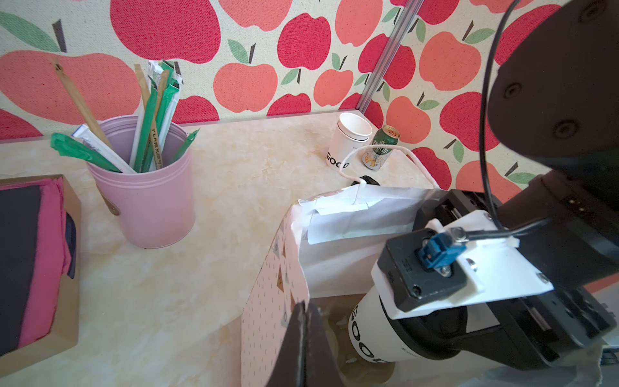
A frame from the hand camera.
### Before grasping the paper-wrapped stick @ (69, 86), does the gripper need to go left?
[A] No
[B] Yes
[B]

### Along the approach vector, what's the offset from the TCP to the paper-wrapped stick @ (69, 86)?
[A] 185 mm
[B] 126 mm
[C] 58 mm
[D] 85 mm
[A]

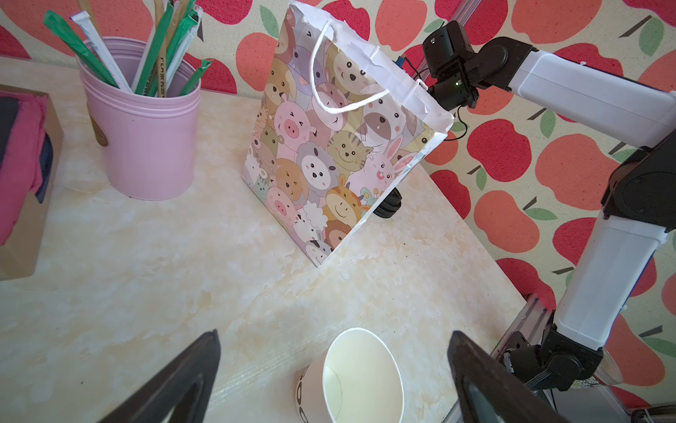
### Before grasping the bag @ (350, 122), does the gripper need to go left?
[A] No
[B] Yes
[A]

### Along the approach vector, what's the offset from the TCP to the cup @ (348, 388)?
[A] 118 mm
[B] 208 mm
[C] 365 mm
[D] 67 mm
[A]

